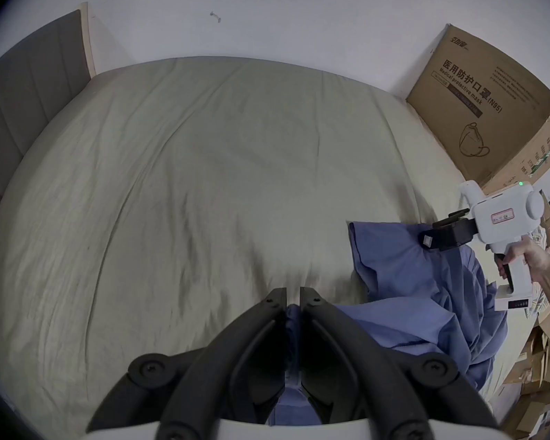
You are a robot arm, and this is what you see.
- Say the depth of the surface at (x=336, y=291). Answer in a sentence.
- The camera sees the surface at (x=336, y=291) at a depth of 8.8 inches.
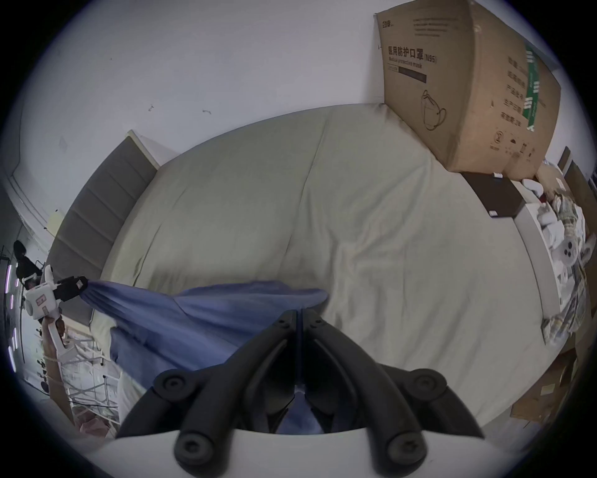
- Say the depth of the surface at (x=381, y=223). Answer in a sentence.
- The camera sees the surface at (x=381, y=223) at a depth of 12.1 inches.
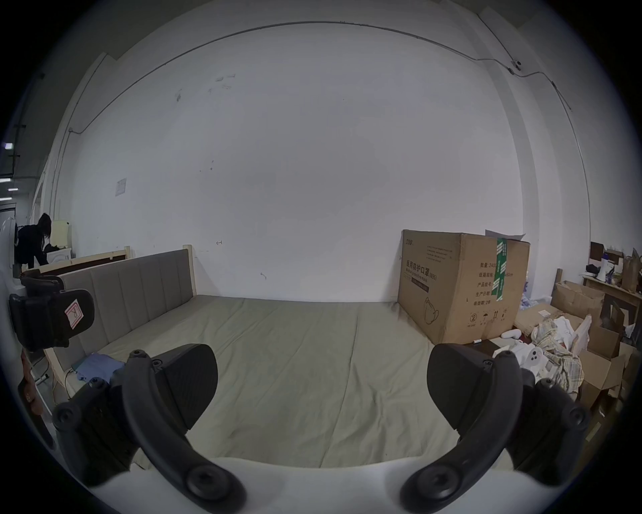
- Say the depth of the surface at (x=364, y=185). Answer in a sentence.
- The camera sees the surface at (x=364, y=185) at a depth of 45.4 inches.
